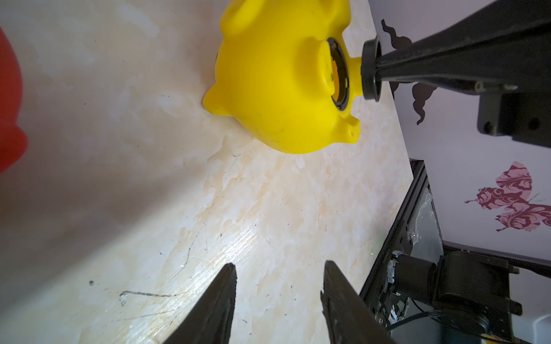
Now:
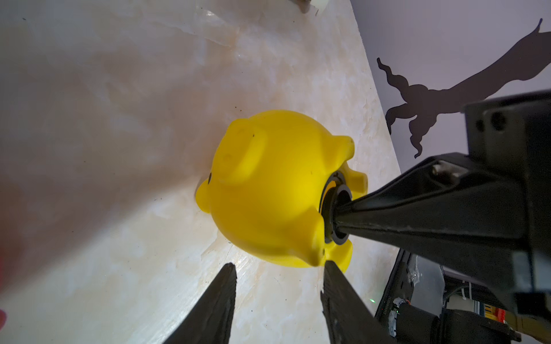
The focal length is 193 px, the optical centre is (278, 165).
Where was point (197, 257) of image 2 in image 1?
[203, 161]
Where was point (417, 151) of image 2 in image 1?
[419, 117]
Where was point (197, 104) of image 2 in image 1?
[203, 15]
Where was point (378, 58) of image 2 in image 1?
[382, 20]
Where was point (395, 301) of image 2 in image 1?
[394, 252]
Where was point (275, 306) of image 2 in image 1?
[277, 227]
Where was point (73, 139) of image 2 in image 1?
[83, 15]
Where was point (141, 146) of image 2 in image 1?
[149, 41]
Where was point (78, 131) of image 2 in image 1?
[88, 9]
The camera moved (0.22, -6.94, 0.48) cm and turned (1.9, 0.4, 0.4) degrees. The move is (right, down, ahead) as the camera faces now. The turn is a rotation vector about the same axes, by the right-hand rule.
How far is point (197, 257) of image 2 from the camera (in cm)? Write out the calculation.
In image 1: (203, 161)
Lens distortion: small
With the camera's turn undone = (203, 161) rotated by (-1.9, -0.4, -0.4) degrees = (201, 168)
Parallax in y = 168 - 257 = -89 px
Pixels from centre = 168 - 165 = 3 px
Depth = (focal length × move down - pixels from centre × move ahead) / parallax = (193 × (-6.94) - 3 × 0.48) / (-89) = (-1339.42 - 1.44) / (-89) = -1340.86 / (-89) = 15.1 cm
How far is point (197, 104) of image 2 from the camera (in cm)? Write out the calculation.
In image 1: (203, 15)
Lens distortion: small, but non-square pixels can throw off triangulation
Depth by eye ≈ 17.2 cm
